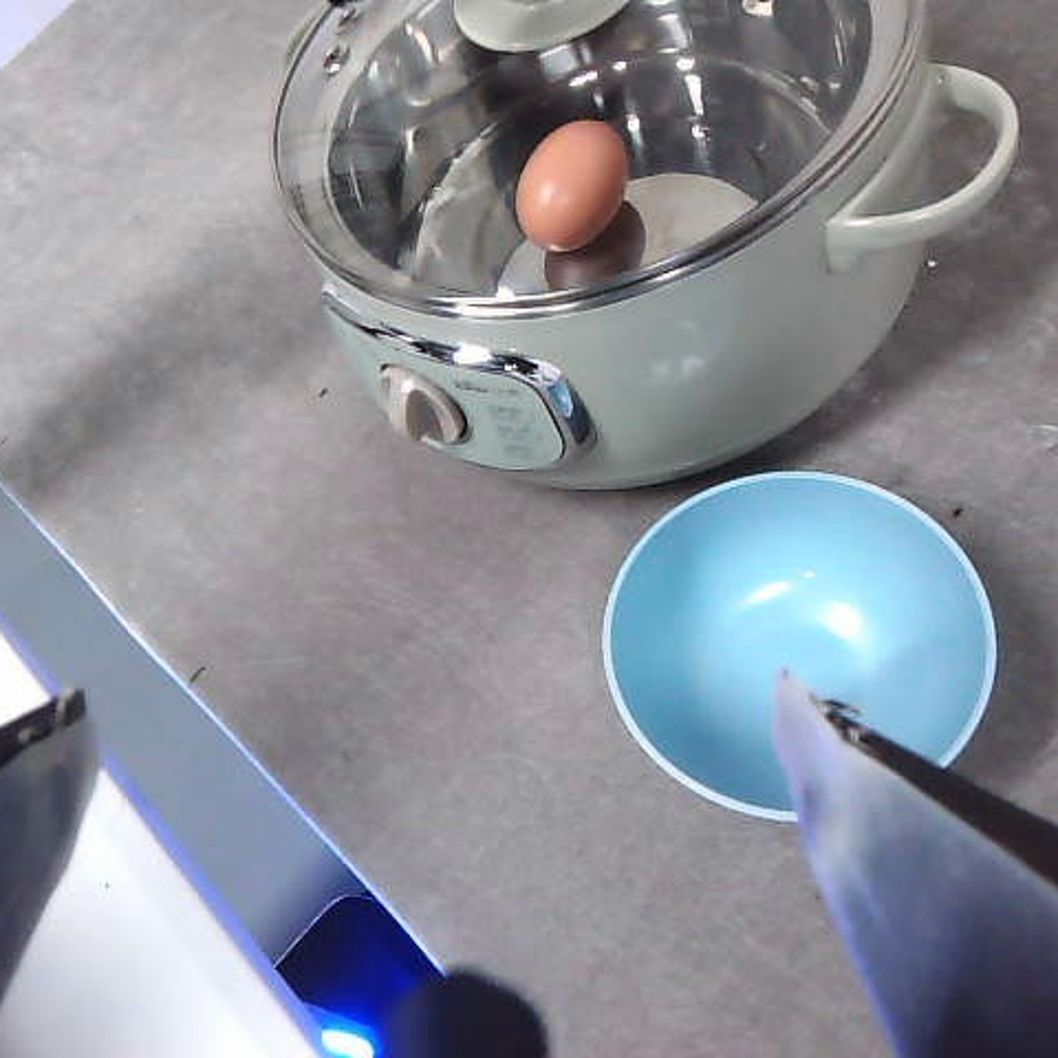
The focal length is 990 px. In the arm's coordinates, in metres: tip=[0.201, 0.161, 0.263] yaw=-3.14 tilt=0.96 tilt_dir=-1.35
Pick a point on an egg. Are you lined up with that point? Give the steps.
Egg: at (571, 186)
Spot straight below the gripper: (654, 981)
Error right in the image ≈ 0.007 m (measured parallel to the ground, though from here the point appears left of the landing spot)
Error up in the image ≈ 0.283 m
Image right, in the arm's axes = (cos(yaw), sin(yaw)) = (cos(-3.14), sin(-3.14)) = (-1.000, -0.002)
Image up, in the arm's axes = (-sin(yaw), cos(yaw)) = (0.002, -1.000)
Move = error right × image right + error up × image up = 0.007 × (-1.000, -0.002) + 0.283 × (0.002, -1.000) = (-0.006, -0.283) m
Goal = tip + move = (0.201, 0.161) + (-0.006, -0.283) = (0.195, -0.122) m
Length of the move = √((-0.006)² + (-0.283)²) = 0.283 m
Lined up (within 0.02 m)? 0.283 ≥ 0.02, so no
